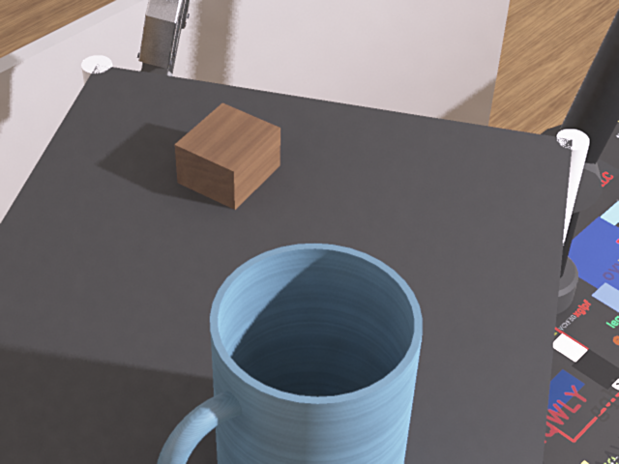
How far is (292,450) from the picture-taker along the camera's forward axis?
16.96 inches

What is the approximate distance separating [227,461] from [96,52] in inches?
32.83

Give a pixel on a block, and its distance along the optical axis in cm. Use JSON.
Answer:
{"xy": [227, 156], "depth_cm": 61.3}

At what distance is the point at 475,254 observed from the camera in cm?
60.4

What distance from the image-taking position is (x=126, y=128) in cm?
67.1

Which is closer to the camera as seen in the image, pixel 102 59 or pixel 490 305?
pixel 490 305

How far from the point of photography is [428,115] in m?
1.866

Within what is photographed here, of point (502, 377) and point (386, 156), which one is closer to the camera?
point (502, 377)

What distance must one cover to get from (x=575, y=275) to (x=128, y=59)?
534mm

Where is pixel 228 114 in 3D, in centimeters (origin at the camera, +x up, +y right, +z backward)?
(6.5, -4.5, -63.9)

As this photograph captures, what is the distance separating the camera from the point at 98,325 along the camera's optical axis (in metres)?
0.563

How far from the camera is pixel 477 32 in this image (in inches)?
72.64

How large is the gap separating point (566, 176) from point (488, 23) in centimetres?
125.6

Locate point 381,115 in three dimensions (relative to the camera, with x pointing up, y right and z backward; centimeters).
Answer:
(6.9, 4.3, -68.5)

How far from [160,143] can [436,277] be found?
18.3cm

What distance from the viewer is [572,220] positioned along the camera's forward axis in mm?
1072

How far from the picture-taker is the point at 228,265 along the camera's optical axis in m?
0.594
